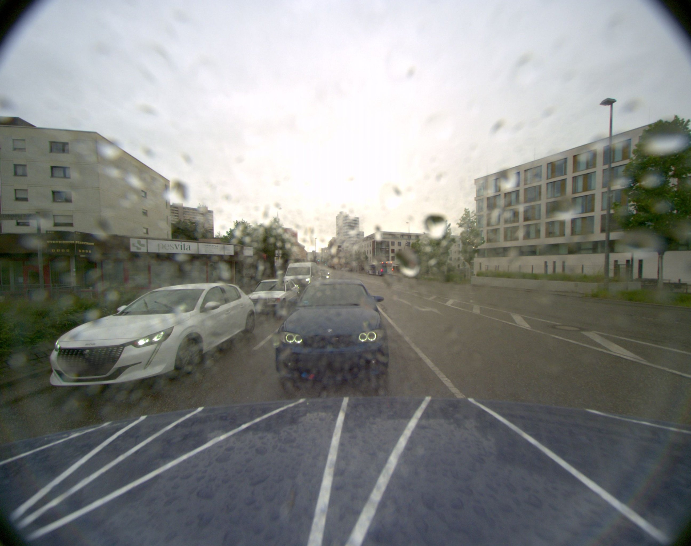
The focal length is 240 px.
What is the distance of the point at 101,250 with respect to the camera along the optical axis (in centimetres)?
1415

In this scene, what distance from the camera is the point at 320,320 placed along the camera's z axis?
158 inches

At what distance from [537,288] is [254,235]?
143 feet

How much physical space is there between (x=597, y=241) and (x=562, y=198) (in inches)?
328

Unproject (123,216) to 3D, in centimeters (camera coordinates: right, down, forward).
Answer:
(-2904, -774, 3150)

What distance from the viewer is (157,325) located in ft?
13.3

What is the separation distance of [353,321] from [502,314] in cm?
728

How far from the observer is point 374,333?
3656mm

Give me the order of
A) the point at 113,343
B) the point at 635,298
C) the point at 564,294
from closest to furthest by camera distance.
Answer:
the point at 113,343 < the point at 635,298 < the point at 564,294

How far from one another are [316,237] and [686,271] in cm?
6225

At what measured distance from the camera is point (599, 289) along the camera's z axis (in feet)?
40.0

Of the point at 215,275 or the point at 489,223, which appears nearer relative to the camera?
the point at 215,275

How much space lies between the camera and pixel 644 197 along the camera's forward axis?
1087 centimetres

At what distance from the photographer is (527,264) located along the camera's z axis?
1719 inches

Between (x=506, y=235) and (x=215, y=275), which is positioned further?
(x=506, y=235)

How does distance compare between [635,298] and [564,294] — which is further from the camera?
[564,294]

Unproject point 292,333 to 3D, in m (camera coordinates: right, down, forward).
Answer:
(-0.82, 0.87, 3.69)

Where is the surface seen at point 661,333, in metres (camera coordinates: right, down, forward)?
(7.79, 1.44, 6.01)

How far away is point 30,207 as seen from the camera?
26781mm

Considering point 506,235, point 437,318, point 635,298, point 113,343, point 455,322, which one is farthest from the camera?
point 506,235

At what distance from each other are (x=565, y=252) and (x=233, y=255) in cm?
4938

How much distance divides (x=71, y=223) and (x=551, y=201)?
6730 centimetres

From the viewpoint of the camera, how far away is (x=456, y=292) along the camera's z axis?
17.3m
